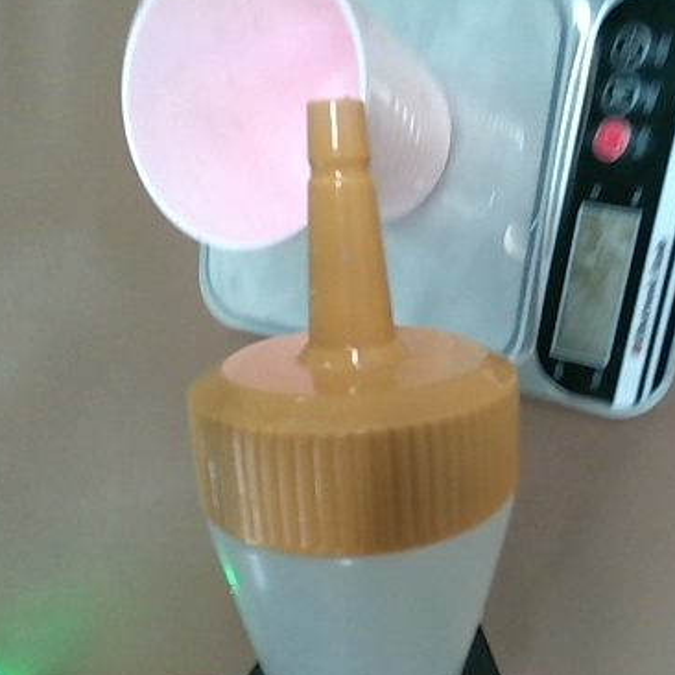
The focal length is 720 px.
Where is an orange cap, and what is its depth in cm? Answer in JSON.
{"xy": [355, 436], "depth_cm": 8.4}
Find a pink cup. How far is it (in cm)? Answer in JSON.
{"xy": [244, 35], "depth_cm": 19.4}
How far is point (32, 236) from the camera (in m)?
0.390
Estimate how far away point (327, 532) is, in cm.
8.8
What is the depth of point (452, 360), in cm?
10.4
